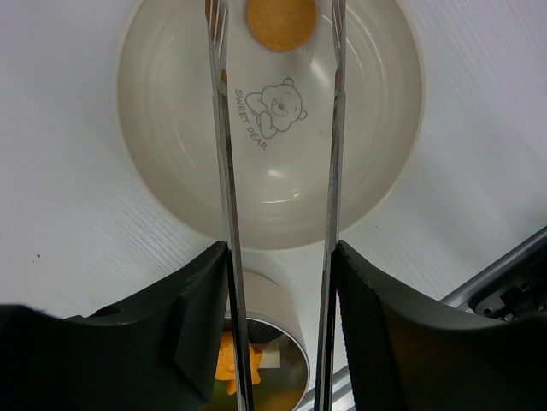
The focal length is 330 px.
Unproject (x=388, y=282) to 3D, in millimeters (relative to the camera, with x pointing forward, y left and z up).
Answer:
(97, -32, -22)

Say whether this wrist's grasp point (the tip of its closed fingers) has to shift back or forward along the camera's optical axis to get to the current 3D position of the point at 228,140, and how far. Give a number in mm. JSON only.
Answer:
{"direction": "forward", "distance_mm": 89}

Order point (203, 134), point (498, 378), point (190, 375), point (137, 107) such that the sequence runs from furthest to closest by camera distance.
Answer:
1. point (203, 134)
2. point (137, 107)
3. point (190, 375)
4. point (498, 378)

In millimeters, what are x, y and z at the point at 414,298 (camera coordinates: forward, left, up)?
(84, -35, -23)

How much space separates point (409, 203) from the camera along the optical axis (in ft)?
0.898

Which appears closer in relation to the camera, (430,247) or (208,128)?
(208,128)

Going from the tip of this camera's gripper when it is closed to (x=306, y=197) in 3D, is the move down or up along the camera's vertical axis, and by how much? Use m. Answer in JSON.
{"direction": "up", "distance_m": 0.026}

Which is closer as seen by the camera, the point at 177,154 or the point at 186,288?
the point at 186,288

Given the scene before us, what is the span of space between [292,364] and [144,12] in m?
0.274

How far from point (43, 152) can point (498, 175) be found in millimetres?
351

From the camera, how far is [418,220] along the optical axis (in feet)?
0.919

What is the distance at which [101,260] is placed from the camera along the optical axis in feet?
0.873

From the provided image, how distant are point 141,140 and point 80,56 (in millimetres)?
66

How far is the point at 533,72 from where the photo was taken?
24.6 cm

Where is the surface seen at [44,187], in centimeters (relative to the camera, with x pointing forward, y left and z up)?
(24.2, 17.1, 1.3)

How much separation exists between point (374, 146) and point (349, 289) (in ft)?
0.520

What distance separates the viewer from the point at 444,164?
0.265 metres

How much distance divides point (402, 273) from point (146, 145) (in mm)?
235

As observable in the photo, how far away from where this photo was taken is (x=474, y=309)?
0.305m

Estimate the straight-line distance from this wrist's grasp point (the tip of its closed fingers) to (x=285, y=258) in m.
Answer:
0.135

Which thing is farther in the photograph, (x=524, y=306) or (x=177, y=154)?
(x=524, y=306)

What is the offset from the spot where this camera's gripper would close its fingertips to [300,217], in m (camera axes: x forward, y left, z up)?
(0.110, -0.016, 0.010)

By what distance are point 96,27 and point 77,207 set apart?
12.6 cm

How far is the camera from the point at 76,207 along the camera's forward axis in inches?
9.82

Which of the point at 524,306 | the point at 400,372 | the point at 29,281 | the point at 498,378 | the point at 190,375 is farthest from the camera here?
the point at 524,306

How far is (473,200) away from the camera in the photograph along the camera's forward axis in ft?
0.913

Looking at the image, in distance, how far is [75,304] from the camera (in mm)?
278
